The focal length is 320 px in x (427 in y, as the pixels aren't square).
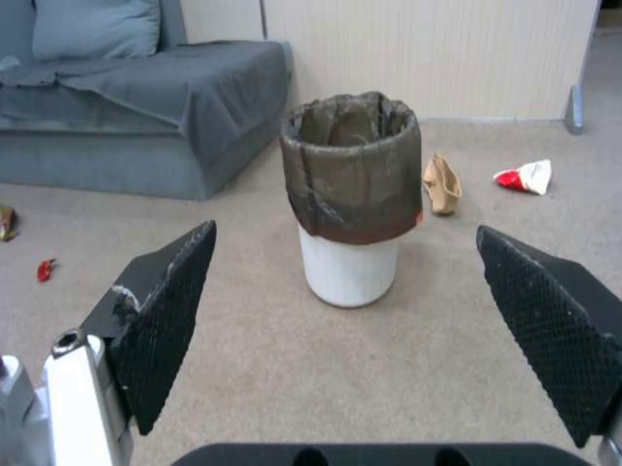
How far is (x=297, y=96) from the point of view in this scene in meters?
1.644

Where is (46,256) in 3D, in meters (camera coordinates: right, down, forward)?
(-0.738, 0.038, 0.889)

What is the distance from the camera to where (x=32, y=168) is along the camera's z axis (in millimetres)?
1267

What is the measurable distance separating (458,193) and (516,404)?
484mm

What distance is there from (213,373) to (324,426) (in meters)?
0.210

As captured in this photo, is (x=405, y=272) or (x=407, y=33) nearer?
(x=405, y=272)

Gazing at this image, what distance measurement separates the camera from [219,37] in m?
1.626

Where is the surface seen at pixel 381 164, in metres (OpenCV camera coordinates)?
(0.109, -0.086, 0.495)

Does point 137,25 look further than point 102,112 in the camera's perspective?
Yes

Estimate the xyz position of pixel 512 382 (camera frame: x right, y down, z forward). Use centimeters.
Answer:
(30.9, 16.6, 48.8)

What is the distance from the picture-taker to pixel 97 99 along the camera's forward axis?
3.243ft

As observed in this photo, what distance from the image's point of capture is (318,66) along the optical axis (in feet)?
5.116

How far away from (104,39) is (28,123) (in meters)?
0.452

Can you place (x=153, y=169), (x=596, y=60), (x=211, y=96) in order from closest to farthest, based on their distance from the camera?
(x=211, y=96)
(x=153, y=169)
(x=596, y=60)

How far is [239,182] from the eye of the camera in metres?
1.144

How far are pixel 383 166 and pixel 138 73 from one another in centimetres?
89.7

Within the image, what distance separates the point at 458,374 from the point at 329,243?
10.36 inches

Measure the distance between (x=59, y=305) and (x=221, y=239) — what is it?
381mm

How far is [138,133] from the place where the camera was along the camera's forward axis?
1.012 meters

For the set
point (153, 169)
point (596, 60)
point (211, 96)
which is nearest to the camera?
point (211, 96)

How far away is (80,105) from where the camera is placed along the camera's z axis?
1016mm

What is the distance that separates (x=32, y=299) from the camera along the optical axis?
2.462ft

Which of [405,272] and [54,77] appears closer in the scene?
[405,272]
